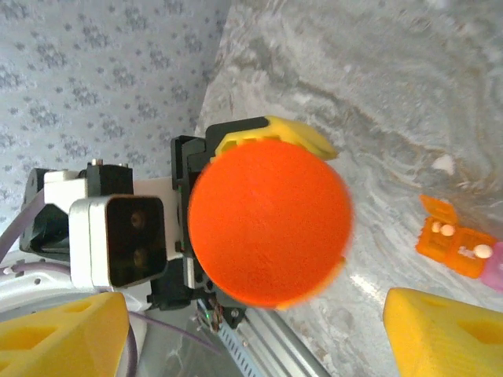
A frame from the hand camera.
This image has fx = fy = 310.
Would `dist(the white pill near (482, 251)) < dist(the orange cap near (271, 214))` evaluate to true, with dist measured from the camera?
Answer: no
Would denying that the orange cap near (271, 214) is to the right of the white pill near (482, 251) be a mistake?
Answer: no
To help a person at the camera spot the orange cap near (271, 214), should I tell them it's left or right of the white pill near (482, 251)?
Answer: left
